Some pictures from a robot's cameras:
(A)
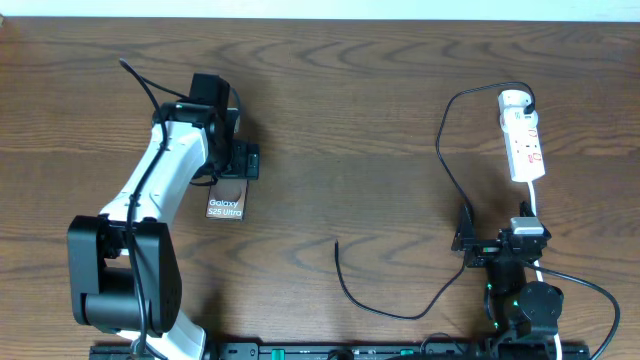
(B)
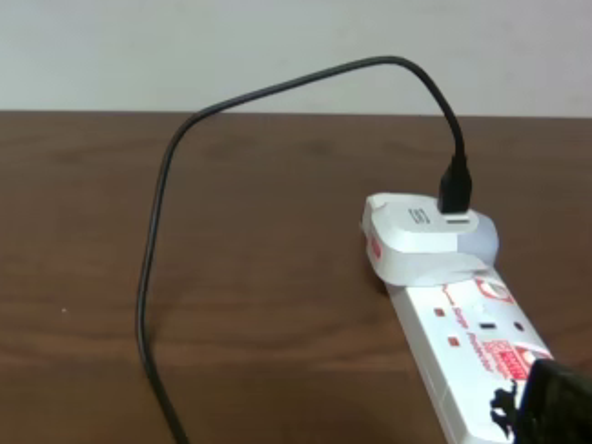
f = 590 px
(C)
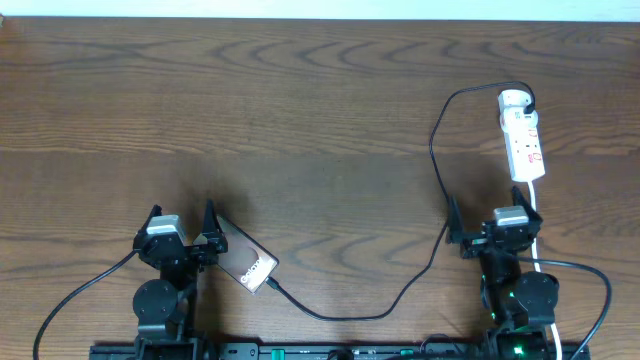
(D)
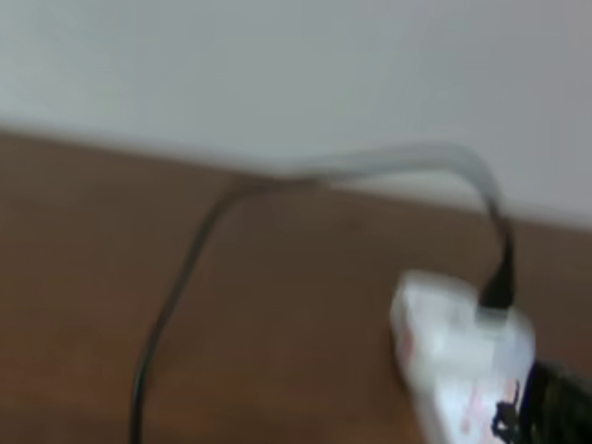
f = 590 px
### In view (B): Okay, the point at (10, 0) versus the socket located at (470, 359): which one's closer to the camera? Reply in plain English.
Between the point at (10, 0) and the socket located at (470, 359), the one closer to the camera is the socket located at (470, 359).

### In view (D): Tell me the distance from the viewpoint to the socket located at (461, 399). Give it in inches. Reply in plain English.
Looking through the camera, the socket located at (461, 399) is about 13.4 inches away.

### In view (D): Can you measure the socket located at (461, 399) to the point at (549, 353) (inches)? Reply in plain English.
The point at (549, 353) lies at a distance from the socket located at (461, 399) of about 4.9 inches.

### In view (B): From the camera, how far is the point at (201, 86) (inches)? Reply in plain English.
From the lens, the point at (201, 86) is about 23.2 inches away.

